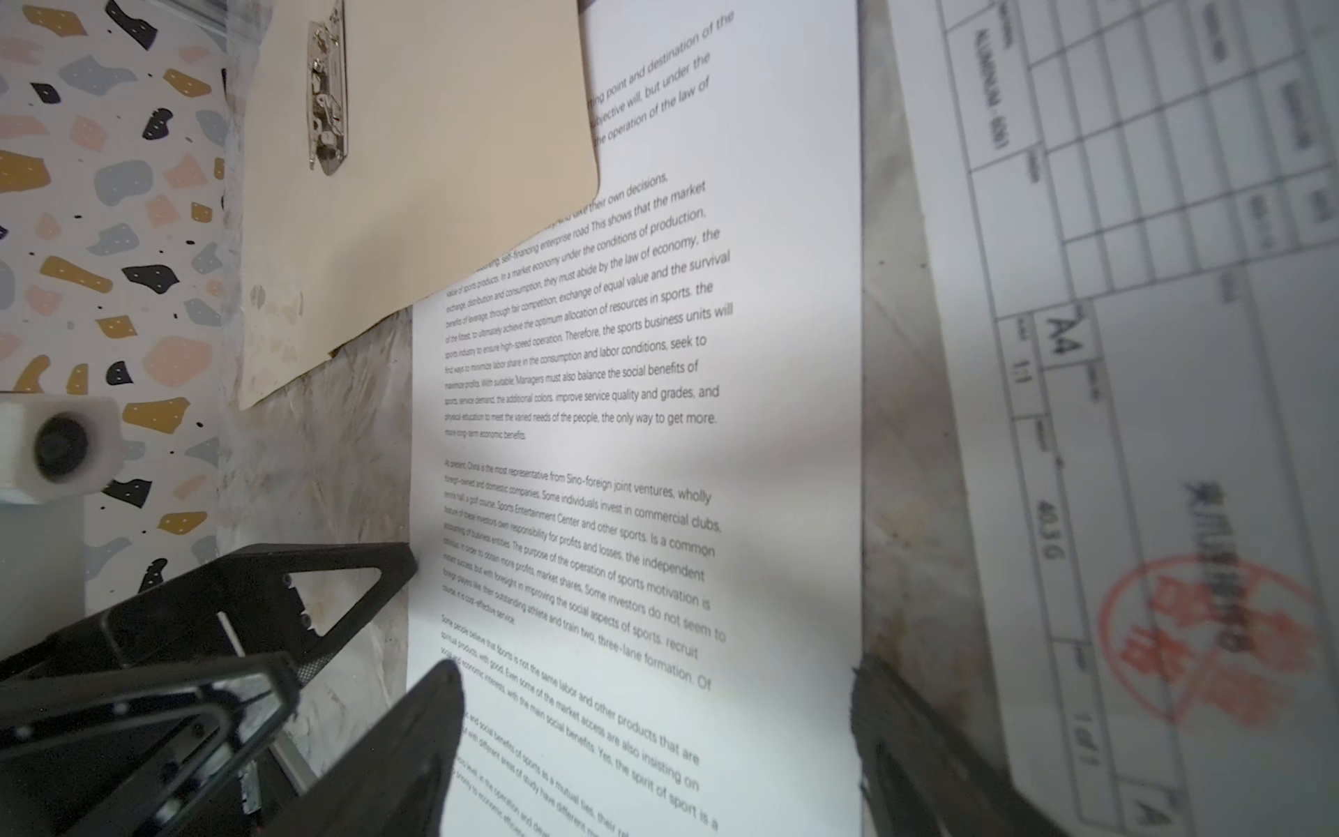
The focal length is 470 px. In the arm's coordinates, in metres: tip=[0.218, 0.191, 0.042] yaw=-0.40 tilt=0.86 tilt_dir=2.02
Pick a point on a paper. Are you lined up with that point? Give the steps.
Paper: at (1123, 134)
Going straight down, the gripper lands at: (730, 638)
Gap right in the image ≈ 0.073 m
Gap up in the image ≈ 0.089 m
Image right, in the arm's axes = (cos(yaw), sin(yaw)) = (cos(-0.40), sin(-0.40)) = (0.921, -0.389)
Image up, in the arm's axes = (-sin(yaw), cos(yaw)) = (0.389, 0.921)
Move = gap right × image right + gap up × image up = 0.073 × (0.921, -0.389) + 0.089 × (0.389, 0.921) = (0.102, 0.054) m
New position = tip + move = (0.218, 0.191) + (0.102, 0.054) = (0.320, 0.245) m
Distance to move = √(0.102² + 0.054²) = 0.115 m
Lined up (within 0.02 m)? 0.115 ≥ 0.02, so no
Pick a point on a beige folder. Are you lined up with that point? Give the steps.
Beige folder: at (467, 164)
Going straight down, the gripper lands at: (730, 638)
Gap right in the image ≈ -0.120 m
Gap up in the image ≈ 0.153 m
Image right, in the arm's axes = (cos(yaw), sin(yaw)) = (cos(-0.40), sin(-0.40)) = (0.921, -0.389)
Image up, in the arm's axes = (-sin(yaw), cos(yaw)) = (0.389, 0.921)
Move = gap right × image right + gap up × image up = -0.120 × (0.921, -0.389) + 0.153 × (0.389, 0.921) = (-0.051, 0.188) m
New position = tip + move = (0.218, 0.191) + (-0.051, 0.188) = (0.167, 0.379) m
Distance to move = √((-0.051)² + 0.188²) = 0.195 m
Lined up (within 0.02 m)? 0.195 ≥ 0.02, so no
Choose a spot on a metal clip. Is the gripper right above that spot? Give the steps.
Metal clip: at (328, 85)
Going straight down, the gripper lands at: (730, 638)
Gap right in the image ≈ -0.292 m
Gap up in the image ≈ 0.263 m
Image right, in the arm's axes = (cos(yaw), sin(yaw)) = (cos(-0.40), sin(-0.40)) = (0.921, -0.389)
Image up, in the arm's axes = (-sin(yaw), cos(yaw)) = (0.389, 0.921)
Move = gap right × image right + gap up × image up = -0.292 × (0.921, -0.389) + 0.263 × (0.389, 0.921) = (-0.167, 0.356) m
New position = tip + move = (0.218, 0.191) + (-0.167, 0.356) = (0.051, 0.547) m
Distance to move = √((-0.167)² + 0.356²) = 0.393 m
Lined up (within 0.02 m)? 0.393 ≥ 0.02, so no
